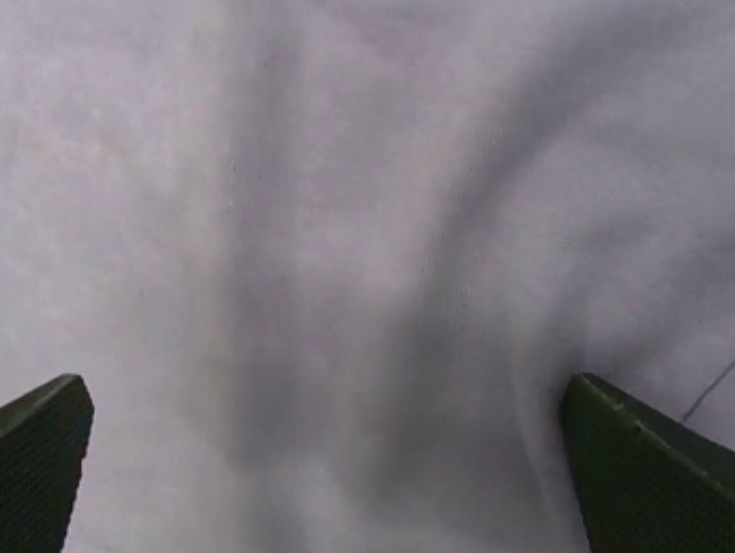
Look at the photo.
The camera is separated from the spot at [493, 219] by 14.8 cm.
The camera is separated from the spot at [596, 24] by 13.2 cm.
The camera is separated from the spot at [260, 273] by 17.1 cm.
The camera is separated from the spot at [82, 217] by 18.6 cm.
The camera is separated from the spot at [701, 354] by 14.0 cm.
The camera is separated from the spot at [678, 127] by 13.3 cm.
